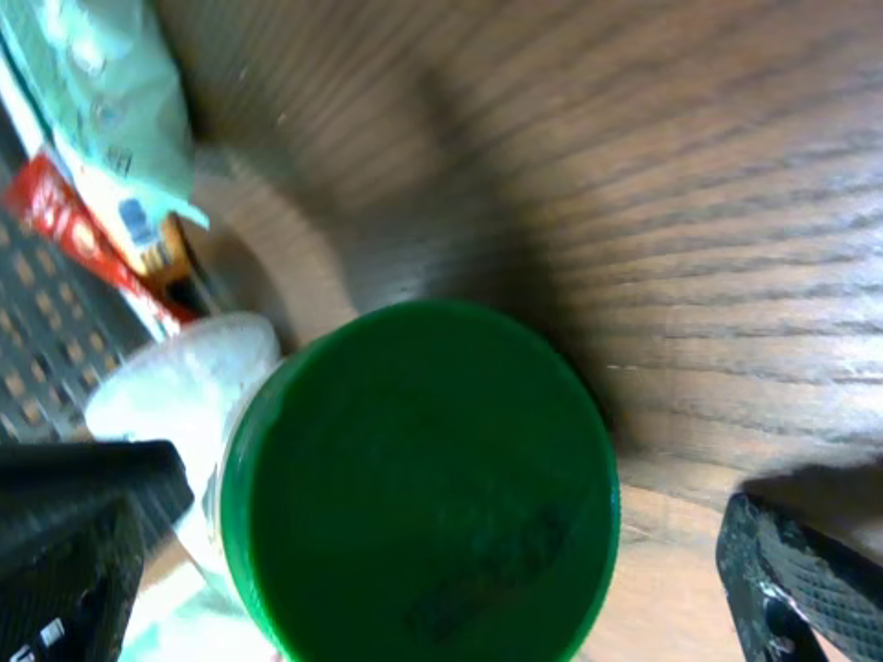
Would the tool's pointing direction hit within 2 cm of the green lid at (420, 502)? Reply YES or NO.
YES
